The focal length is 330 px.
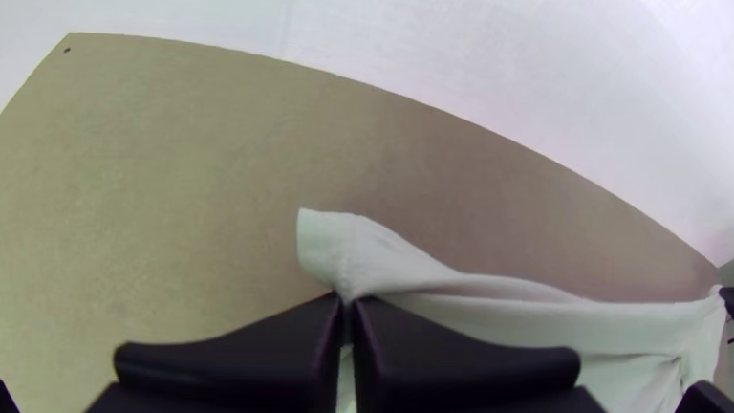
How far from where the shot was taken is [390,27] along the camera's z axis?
212 millimetres

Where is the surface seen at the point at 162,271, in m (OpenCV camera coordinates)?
(-0.096, 0.031, 0.133)

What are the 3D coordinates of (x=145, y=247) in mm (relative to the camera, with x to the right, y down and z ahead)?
(-108, 20, 135)

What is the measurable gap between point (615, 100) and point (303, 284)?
0.993 ft

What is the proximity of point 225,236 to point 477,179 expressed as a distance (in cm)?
16.7

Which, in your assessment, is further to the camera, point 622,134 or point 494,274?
point 622,134

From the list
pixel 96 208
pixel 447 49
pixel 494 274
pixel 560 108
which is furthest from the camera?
pixel 560 108

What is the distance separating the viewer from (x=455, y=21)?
0.662 ft

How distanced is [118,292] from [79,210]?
54 mm

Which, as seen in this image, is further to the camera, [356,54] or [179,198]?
[356,54]

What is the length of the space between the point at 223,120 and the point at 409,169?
0.119m

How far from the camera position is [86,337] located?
104 mm

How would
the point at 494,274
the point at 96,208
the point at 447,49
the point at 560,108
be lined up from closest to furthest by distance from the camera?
the point at 96,208 → the point at 494,274 → the point at 447,49 → the point at 560,108

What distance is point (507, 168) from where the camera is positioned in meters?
0.241

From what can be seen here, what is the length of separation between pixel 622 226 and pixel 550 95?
0.166 meters

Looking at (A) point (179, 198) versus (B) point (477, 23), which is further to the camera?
(B) point (477, 23)

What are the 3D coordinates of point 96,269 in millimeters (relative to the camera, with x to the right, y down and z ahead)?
(-133, 31, 120)

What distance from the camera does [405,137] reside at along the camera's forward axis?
219 mm

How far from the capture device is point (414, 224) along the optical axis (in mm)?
189

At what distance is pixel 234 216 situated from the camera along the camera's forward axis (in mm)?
158

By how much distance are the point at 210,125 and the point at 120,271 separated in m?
0.098

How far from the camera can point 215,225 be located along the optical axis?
15.2 cm

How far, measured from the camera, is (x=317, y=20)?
0.689 feet
